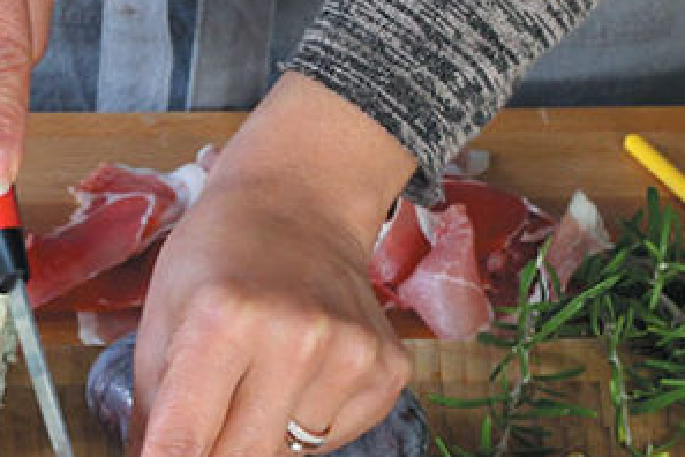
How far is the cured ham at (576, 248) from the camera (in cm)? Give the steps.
Opposite edges: (601, 215), (548, 270)
Physical span: about 2.7 cm
Span in the image = sqrt((601 - 548)^2 + (270 - 215)^2) = 76 px
Focal length: about 3970 px
Distance from the camera = focal length * physical span / span in the image = 3970 * 2.7 / 76 = 141.0 cm
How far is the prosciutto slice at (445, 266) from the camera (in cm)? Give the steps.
Opposite edges: (437, 213), (467, 341)
Physical span: about 4.6 cm
Span in the image = sqrt((467 - 437)^2 + (341 - 213)^2) = 131 px
Distance from the camera = focal length * physical span / span in the image = 3970 * 4.6 / 131 = 139.4 cm
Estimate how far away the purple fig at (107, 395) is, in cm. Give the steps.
Opposite edges: (122, 335), (119, 444)
Physical span: about 3.6 cm
Span in the image = sqrt((122 - 119)^2 + (444 - 335)^2) = 109 px
Distance from the camera = focal length * physical span / span in the image = 3970 * 3.6 / 109 = 131.1 cm
